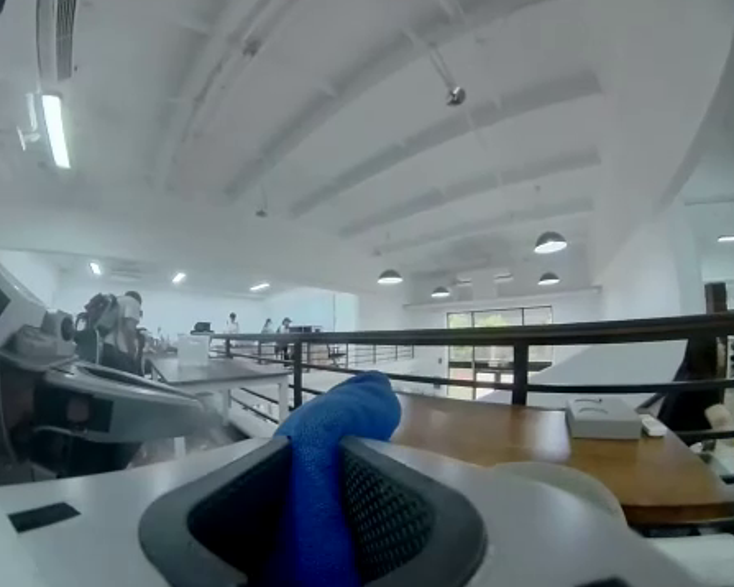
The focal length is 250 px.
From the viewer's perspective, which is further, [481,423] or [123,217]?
[123,217]

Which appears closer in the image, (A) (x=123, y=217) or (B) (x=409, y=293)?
(A) (x=123, y=217)

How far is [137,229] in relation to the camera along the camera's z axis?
272.7 cm

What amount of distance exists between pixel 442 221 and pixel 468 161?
159.0 centimetres

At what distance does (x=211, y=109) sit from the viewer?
2002 millimetres

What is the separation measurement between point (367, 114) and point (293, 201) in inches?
83.64

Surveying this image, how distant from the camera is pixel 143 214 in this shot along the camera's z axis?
2.786 m

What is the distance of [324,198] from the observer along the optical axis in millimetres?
4193

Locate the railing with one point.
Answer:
(608, 337)

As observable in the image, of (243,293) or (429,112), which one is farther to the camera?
(243,293)

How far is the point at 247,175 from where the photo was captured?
342.5 cm

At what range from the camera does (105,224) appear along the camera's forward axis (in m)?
2.373

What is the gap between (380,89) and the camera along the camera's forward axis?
7.969 feet

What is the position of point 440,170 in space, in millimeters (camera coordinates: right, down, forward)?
(1198, -1919, 3797)

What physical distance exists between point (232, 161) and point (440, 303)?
529.1cm

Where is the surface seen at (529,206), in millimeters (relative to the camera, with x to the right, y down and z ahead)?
(3071, -1634, 4380)

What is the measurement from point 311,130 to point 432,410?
315.0 cm

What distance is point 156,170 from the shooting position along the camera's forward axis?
8.427 feet
